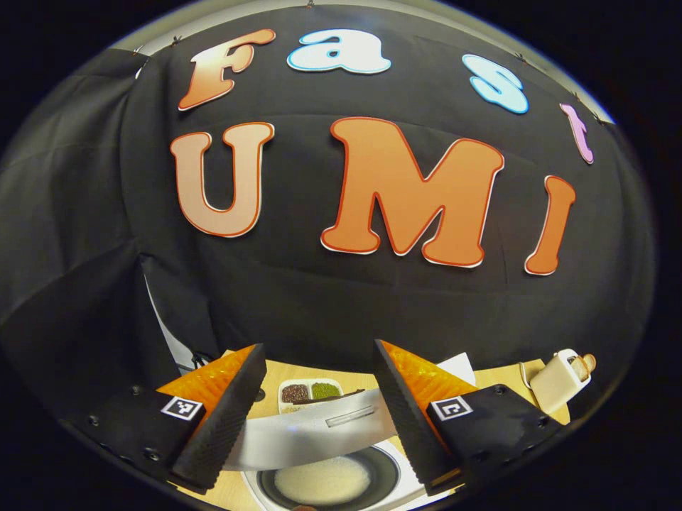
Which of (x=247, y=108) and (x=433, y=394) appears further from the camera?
(x=247, y=108)

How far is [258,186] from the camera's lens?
17.71 inches

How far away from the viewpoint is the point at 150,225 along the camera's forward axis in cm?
54.4

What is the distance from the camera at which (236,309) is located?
0.62m

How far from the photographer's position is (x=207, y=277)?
60.7cm

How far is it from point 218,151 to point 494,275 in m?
0.73

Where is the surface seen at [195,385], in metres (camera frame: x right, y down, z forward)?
(-0.071, 0.075, 0.078)

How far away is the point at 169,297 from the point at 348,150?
32.02 inches

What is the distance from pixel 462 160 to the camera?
37.2 centimetres

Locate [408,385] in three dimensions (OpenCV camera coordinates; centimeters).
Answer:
(3.6, 7.4, 9.4)

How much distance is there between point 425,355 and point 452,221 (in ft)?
1.38

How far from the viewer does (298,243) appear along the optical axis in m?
0.49

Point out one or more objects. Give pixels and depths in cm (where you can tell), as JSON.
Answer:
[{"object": "table", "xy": [501, 377]}, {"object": "white two-cell dish", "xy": [308, 391], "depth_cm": 45.6}, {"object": "cooker", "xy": [326, 482]}]

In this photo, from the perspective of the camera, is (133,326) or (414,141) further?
(133,326)

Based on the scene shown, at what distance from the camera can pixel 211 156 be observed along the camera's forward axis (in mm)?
436

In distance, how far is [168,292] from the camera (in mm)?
647

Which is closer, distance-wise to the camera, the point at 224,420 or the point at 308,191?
the point at 224,420

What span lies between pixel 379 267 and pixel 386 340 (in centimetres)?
23.7
